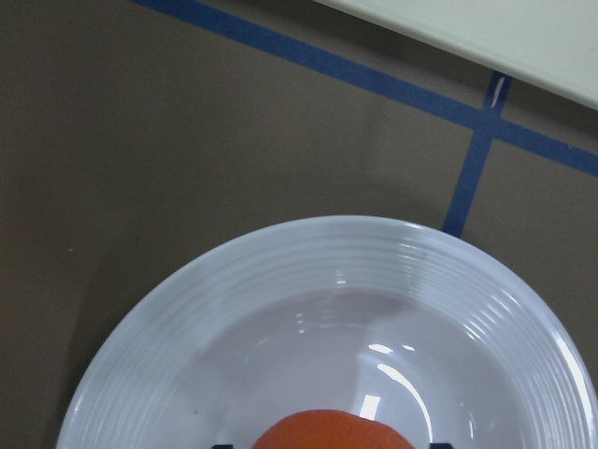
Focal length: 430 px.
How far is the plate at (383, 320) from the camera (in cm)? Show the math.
Physical size ≈ 17.6 cm
Edge pixels: (113, 332), (565, 332)
Size in the image = 565 - 113 = 452 px
Distance from the camera = focal length · physical size / size in the image = 430 · 17.6 / 452 = 16.7 cm
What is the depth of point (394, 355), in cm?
19.1
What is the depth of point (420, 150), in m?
0.20
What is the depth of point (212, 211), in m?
0.19
